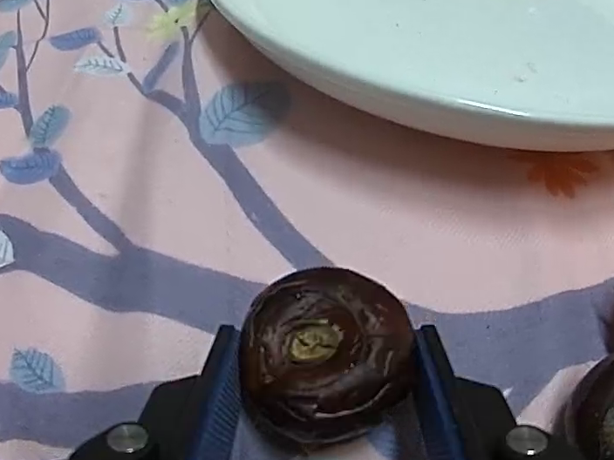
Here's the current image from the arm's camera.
Give your best guess for how wide the dark brown wrinkled fruit located at x=326, y=358 is.
=> 3.8 centimetres.
Quick one: the white plate located at x=453, y=40 or the dark brown wrinkled fruit located at x=326, y=358, which is farther out from the camera?
=> The white plate.
What is the direct line distance between the dark brown wrinkled fruit located at x=326, y=358 and the white plate located at x=453, y=40?
=> 16.1 centimetres.
